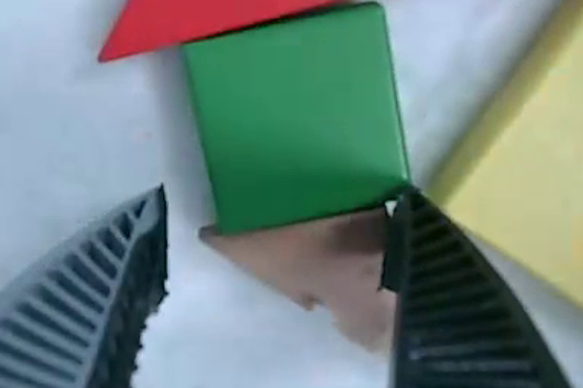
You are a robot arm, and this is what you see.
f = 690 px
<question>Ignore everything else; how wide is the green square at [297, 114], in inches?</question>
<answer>1.3 inches.</answer>
